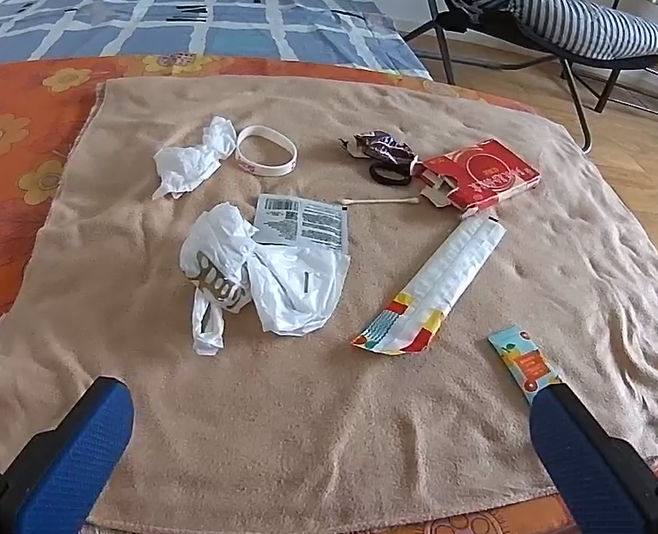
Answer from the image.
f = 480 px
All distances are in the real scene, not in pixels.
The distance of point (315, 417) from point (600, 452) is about 221 mm.
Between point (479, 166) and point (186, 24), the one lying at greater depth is point (186, 24).
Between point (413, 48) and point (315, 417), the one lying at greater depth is point (413, 48).
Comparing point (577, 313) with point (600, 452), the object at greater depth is point (577, 313).
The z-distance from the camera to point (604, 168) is 1290 mm.
